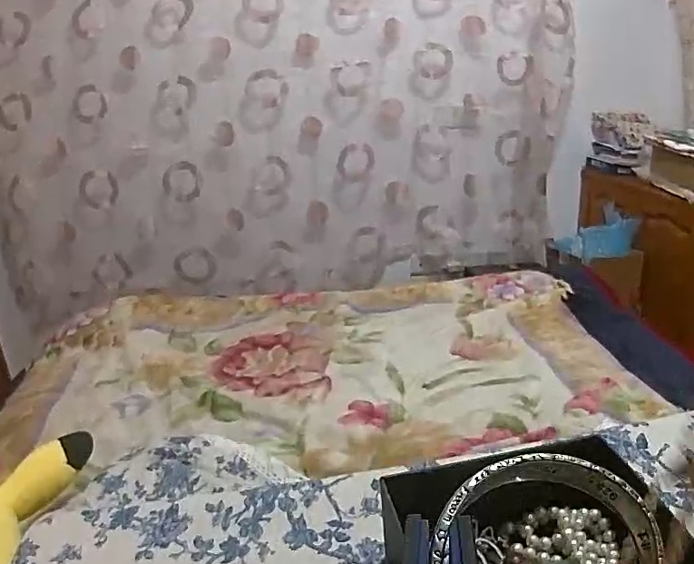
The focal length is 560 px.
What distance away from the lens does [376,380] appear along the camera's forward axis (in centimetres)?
104.6

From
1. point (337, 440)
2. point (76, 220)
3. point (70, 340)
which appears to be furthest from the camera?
point (76, 220)

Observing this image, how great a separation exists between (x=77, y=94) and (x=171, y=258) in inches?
29.30

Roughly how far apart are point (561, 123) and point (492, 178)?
37.8cm

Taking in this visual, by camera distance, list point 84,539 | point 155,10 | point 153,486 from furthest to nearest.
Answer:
point 155,10, point 153,486, point 84,539

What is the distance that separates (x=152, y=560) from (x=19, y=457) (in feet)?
2.149

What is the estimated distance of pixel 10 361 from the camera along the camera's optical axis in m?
1.955

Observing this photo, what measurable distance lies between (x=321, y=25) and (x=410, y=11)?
0.330m

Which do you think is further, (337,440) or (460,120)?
(460,120)

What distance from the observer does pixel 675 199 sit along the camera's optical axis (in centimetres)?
165.1

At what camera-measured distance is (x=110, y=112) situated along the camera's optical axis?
6.127 ft

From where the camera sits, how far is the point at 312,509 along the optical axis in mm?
319

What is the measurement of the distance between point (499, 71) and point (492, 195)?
50.8 cm

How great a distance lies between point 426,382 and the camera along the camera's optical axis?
1.026 m

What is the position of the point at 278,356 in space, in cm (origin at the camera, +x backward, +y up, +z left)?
(-116.9, -15.3, 14.7)

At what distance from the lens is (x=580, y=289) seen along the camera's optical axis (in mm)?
1406

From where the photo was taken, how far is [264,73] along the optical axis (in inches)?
76.16

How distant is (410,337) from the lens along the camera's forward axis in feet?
3.985

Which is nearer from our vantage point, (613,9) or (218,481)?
(218,481)

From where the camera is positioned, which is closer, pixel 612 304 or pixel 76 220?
pixel 612 304

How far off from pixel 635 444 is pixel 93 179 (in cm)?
202.7

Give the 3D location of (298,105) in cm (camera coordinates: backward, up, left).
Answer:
(-198.8, 65.1, 19.3)

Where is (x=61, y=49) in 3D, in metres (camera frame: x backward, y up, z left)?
(-1.755, 0.900, 1.074)
